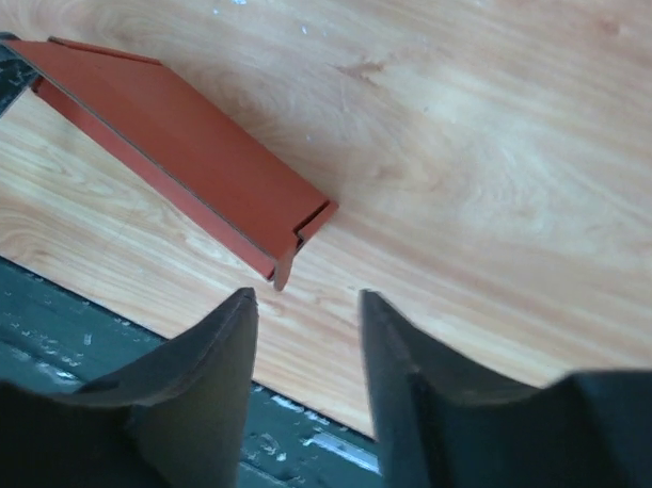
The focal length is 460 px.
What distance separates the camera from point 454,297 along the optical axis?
260mm

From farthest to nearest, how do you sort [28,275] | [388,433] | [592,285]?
[28,275]
[592,285]
[388,433]

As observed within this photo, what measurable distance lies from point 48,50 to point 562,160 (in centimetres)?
23.2

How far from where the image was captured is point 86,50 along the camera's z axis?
19.4 cm

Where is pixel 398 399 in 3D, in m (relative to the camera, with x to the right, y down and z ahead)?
(0.013, 0.028, 0.083)

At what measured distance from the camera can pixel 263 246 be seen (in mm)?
159

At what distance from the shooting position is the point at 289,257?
6.91 inches

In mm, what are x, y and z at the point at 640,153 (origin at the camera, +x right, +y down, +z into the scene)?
(150, -43, 221)

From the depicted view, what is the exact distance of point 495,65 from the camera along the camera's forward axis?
0.22 meters

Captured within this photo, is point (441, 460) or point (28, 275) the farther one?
point (28, 275)

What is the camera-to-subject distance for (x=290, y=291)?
0.911 ft

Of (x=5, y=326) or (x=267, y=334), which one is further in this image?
(x=5, y=326)

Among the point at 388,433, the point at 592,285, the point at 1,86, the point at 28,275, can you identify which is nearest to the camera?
the point at 388,433

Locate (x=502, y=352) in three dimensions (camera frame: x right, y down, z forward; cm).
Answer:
(10.1, 6.2, 26.4)

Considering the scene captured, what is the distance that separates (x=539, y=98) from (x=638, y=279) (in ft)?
0.35

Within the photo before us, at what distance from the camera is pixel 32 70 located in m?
0.17

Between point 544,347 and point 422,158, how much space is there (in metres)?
0.13

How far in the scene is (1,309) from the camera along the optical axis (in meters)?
0.32

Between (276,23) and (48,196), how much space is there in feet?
0.60

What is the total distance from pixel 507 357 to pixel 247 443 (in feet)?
0.60

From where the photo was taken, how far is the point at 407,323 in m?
0.11

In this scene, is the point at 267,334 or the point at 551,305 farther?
the point at 267,334

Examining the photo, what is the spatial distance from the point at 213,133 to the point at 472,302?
0.17 m
